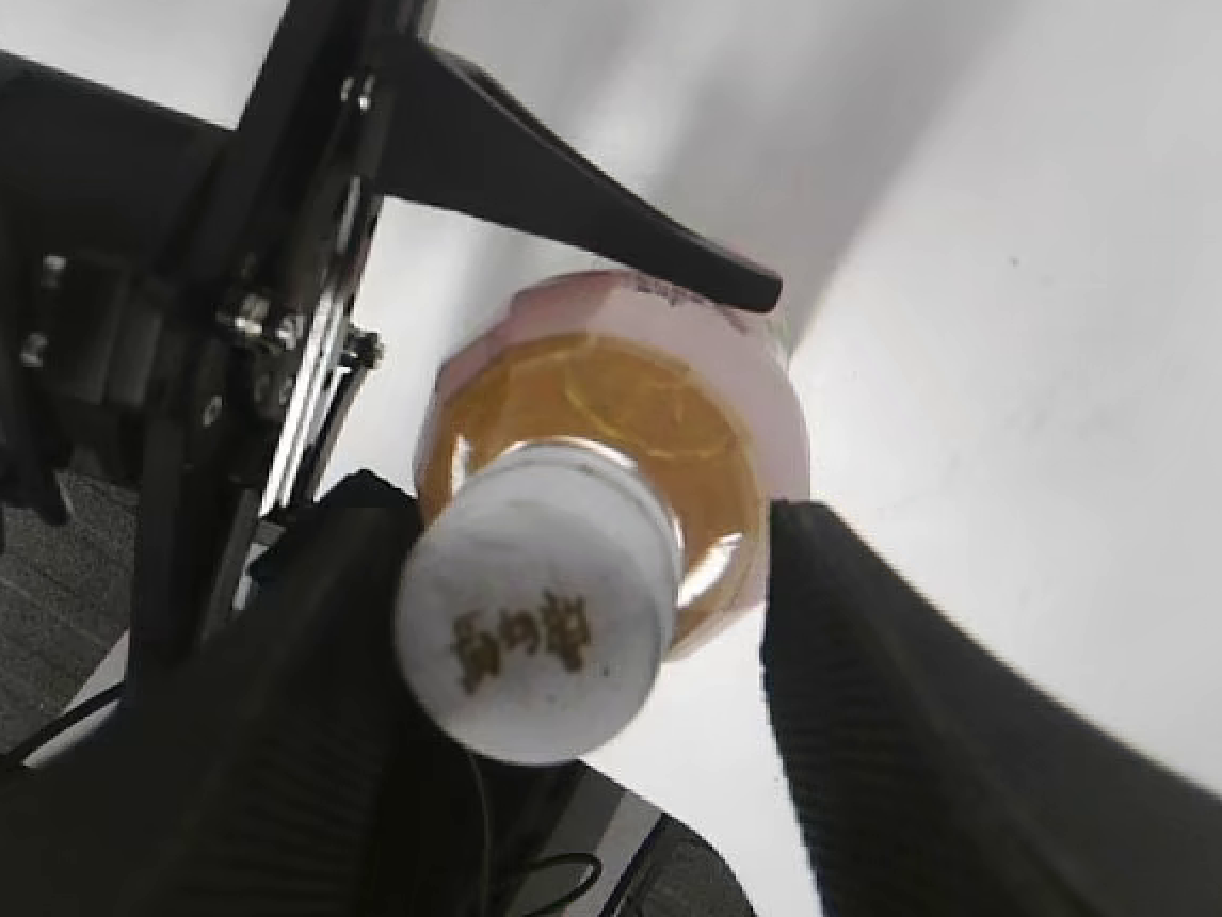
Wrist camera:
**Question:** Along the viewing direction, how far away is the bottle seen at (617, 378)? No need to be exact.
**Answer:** 15 cm

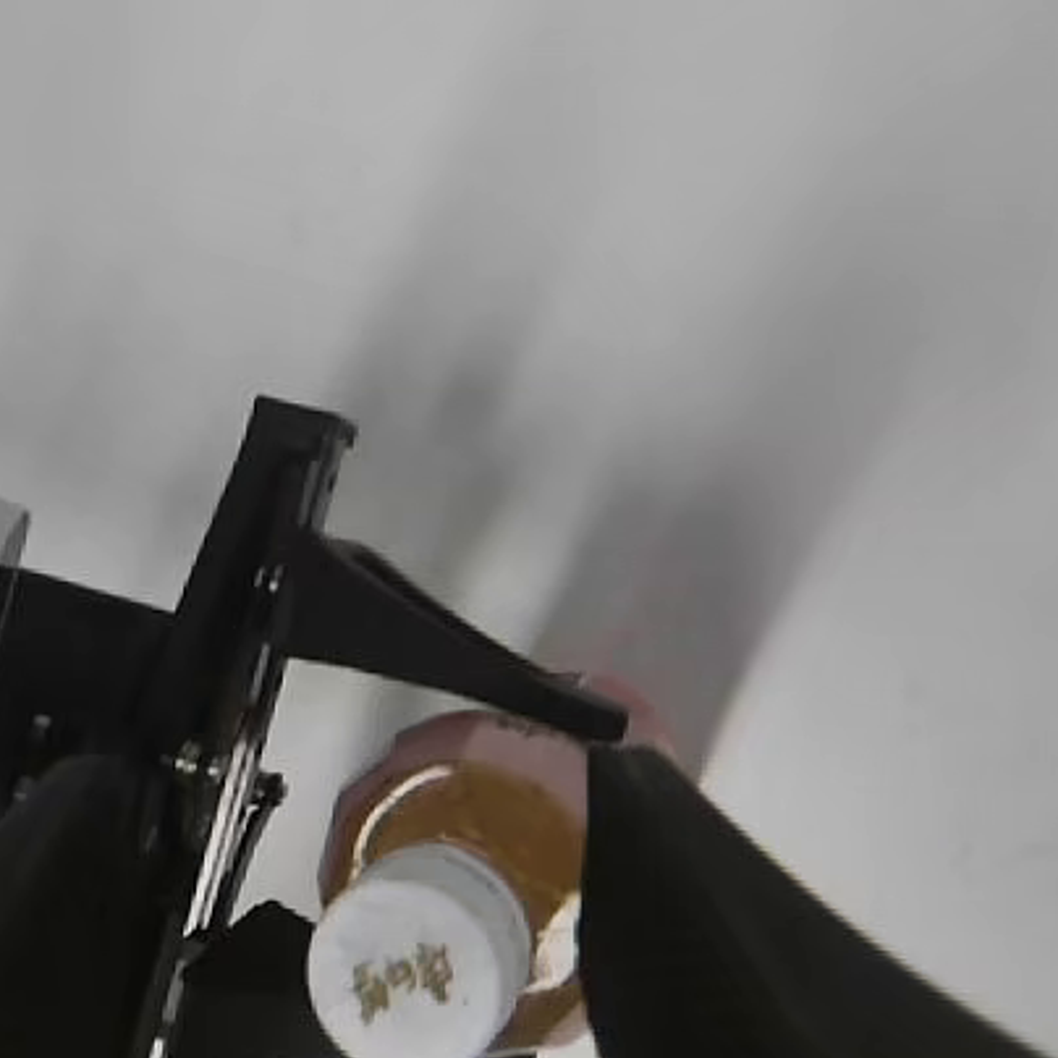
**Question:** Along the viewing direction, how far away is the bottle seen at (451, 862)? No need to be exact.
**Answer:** 19 cm

